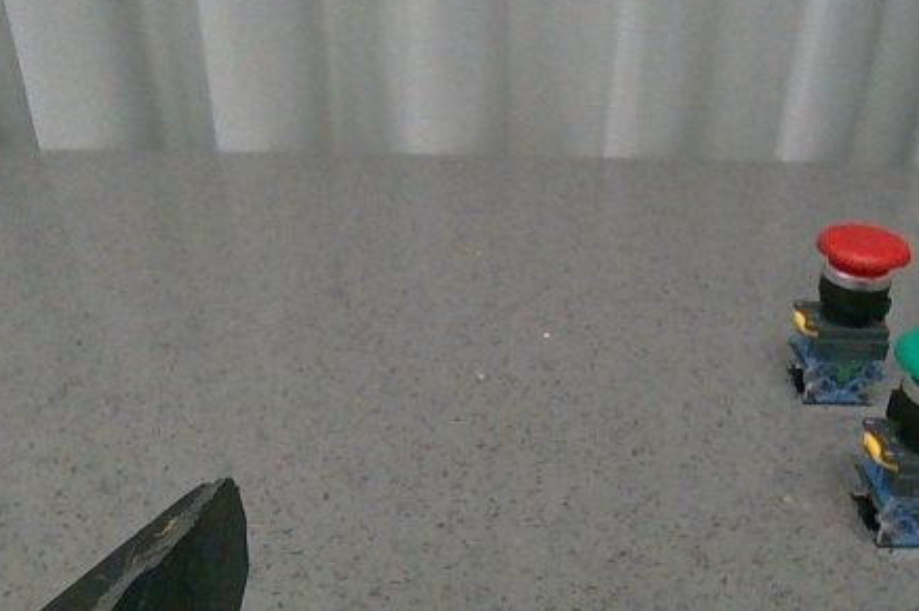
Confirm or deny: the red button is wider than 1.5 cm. Yes.
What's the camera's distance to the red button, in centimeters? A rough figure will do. 35 cm.
